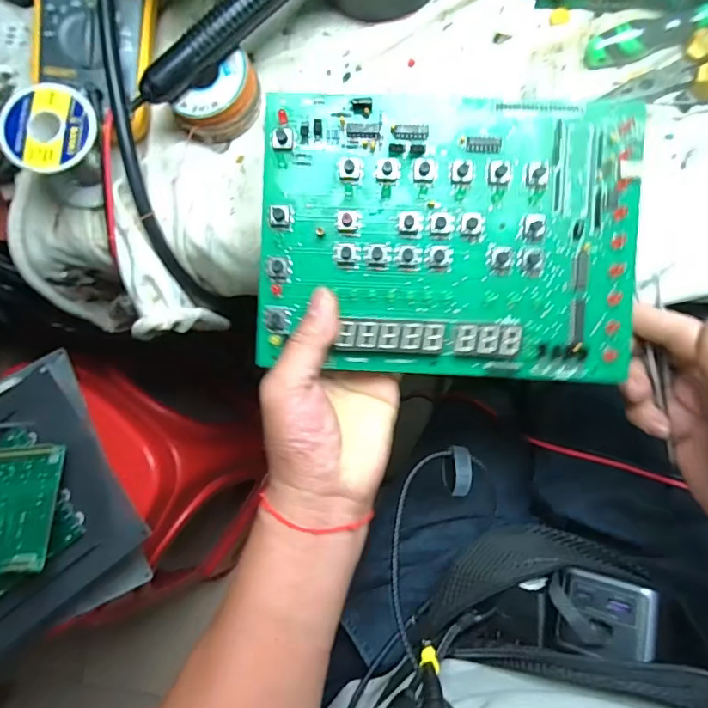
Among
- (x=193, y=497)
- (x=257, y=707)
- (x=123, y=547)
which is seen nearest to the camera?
(x=257, y=707)

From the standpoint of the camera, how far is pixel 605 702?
0.266m

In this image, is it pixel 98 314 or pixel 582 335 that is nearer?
pixel 582 335

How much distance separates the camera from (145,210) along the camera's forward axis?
1.266 feet

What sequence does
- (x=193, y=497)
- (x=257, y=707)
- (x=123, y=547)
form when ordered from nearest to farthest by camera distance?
(x=257, y=707)
(x=123, y=547)
(x=193, y=497)

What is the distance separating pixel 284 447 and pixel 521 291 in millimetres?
163

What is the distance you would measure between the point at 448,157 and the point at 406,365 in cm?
12.3

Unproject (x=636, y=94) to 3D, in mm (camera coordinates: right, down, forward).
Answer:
(195, -180, 342)

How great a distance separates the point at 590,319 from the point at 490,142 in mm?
117

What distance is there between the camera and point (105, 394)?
631 millimetres

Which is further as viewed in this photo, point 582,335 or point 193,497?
point 193,497

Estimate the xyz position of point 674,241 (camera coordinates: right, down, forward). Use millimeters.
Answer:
(223, -78, 343)

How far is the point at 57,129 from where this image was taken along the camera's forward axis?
13.66 inches

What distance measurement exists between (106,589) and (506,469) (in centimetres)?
47.1

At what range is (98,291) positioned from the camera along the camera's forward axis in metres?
0.528

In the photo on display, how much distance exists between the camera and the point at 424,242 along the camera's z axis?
0.289m

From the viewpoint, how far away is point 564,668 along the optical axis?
280mm

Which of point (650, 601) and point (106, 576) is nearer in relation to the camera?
point (650, 601)

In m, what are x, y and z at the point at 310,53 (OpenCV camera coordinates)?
(-0.035, -0.240, 0.396)

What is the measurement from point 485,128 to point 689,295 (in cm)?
19.1

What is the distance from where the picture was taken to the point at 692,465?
0.301m

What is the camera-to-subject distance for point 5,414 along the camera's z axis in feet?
1.793

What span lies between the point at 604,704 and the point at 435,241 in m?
0.269
